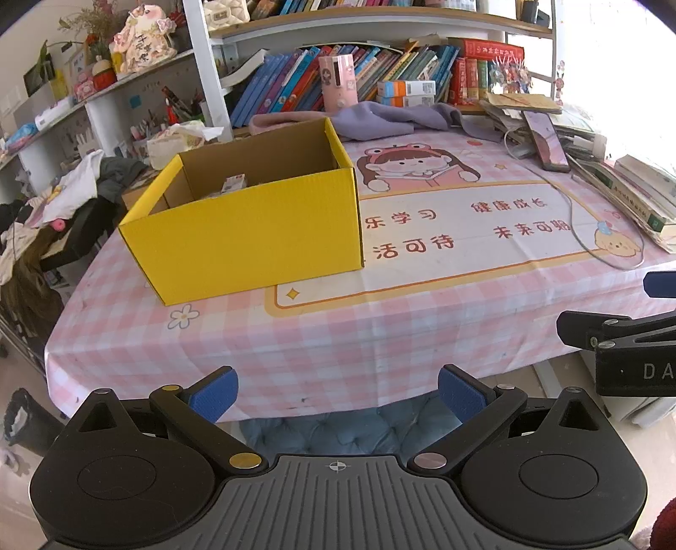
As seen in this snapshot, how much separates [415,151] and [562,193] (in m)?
0.298

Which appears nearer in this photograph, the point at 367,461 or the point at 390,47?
the point at 367,461

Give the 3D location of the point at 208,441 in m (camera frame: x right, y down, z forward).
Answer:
(-0.032, 0.036, 0.066)

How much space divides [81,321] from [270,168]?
36.2cm

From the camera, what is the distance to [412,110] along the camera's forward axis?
25.22 inches

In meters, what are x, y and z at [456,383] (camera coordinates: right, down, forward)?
(0.046, 0.037, 0.115)

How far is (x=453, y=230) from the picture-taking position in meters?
0.374

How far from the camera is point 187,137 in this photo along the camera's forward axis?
0.527 m

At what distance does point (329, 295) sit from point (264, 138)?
26.3cm

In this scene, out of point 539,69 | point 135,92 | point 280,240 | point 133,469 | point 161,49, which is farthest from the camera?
point 135,92

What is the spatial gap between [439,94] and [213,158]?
65.8 centimetres

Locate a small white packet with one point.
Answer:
[235,183]

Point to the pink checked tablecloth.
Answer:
(338,339)

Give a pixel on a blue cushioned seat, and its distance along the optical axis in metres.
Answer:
(338, 427), 0.868 metres

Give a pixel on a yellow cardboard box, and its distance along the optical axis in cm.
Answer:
[249, 241], 29.0 cm

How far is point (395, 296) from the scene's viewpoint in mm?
307

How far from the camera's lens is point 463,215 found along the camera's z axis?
39.4 cm

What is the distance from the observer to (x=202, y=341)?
0.295 metres

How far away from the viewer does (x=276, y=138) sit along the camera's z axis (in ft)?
1.355

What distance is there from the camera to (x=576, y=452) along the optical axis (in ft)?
0.165

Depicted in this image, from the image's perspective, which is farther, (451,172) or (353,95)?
(353,95)
